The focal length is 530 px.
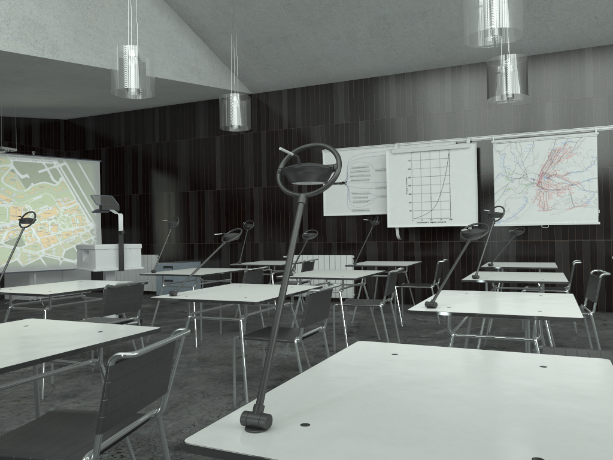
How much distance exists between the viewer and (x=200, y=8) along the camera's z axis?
6646 mm

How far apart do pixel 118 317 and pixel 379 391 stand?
221 inches

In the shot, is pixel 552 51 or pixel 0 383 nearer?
pixel 0 383

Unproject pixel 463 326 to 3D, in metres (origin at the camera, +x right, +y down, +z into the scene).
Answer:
(1.67, 1.02, 5.65)

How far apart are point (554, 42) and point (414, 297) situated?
12.1ft

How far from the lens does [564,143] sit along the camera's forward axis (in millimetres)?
6489

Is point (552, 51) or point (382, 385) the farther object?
point (552, 51)

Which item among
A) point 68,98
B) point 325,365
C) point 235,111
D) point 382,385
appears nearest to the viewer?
point 382,385

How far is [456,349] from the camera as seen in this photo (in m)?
1.55

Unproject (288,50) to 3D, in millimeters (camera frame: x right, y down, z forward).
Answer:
(-242, -2460, 7283)

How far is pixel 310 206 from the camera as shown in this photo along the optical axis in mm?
8000

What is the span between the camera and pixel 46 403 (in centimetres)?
321

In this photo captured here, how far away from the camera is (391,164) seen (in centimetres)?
729

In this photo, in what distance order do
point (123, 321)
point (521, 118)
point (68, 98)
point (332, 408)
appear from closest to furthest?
point (332, 408) → point (123, 321) → point (521, 118) → point (68, 98)

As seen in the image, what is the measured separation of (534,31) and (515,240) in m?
2.57

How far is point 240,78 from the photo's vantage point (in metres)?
8.07

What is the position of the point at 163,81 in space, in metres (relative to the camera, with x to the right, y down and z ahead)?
(-1.81, -1.87, 6.70)

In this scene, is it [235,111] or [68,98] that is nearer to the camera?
[235,111]

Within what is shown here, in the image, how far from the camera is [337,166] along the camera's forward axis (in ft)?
3.66

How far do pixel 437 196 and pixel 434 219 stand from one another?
303 millimetres

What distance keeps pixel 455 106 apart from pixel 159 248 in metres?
5.33

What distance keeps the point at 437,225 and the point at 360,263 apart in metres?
1.48

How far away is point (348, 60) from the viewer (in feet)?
24.1
